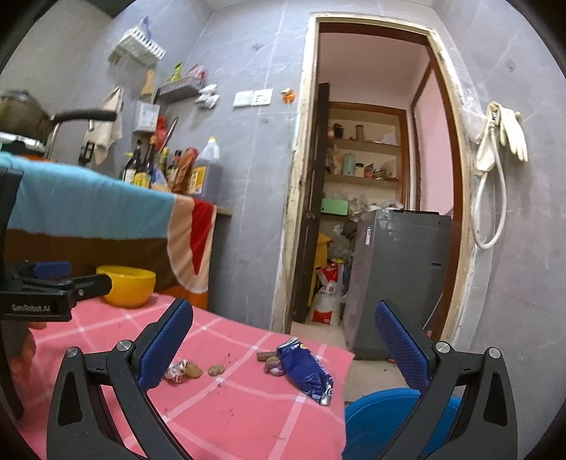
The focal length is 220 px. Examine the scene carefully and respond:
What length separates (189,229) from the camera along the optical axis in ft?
1.896

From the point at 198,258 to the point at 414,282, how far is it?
102.9 cm

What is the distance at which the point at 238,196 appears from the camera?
803mm

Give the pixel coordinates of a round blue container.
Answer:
(382, 414)

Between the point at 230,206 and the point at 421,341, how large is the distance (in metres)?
0.800

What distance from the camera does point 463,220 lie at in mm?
625

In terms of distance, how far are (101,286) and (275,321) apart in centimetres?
71.5

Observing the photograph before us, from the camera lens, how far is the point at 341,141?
1.905 meters

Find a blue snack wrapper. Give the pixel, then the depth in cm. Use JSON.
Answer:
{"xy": [305, 368], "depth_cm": 22.8}

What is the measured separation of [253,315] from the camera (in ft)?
2.587

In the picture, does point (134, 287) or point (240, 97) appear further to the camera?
point (240, 97)

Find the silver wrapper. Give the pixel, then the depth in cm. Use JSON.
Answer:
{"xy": [176, 371], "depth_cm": 19.3}

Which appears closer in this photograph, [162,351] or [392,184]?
[162,351]

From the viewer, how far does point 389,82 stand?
62.09 inches

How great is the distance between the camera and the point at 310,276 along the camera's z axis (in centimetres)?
156.7

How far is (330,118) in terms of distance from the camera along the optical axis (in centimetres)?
202.3

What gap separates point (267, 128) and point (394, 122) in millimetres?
1784

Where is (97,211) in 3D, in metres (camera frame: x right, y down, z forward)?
(-0.336, -0.046, 0.290)

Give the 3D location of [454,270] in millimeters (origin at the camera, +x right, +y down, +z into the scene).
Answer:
(693, 137, 659)

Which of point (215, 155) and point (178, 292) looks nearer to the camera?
point (178, 292)
